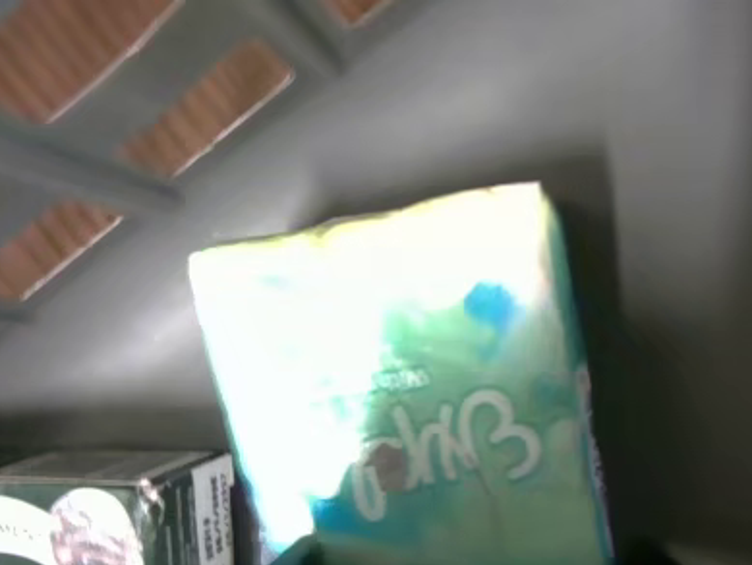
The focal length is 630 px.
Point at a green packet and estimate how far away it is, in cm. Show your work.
Location: (389, 320)
Opposite edges: (254, 499), (589, 433)
Size in pixels = sqrt((589 - 254)^2 + (499 - 433)^2) = 341 px
Physical size: about 4.6 cm
Distance from the camera = focal length * physical size / size in pixels = 630 * 4.6 / 341 = 8.5 cm
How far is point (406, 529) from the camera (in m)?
0.081
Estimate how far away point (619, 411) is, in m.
0.108
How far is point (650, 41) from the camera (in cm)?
10.0
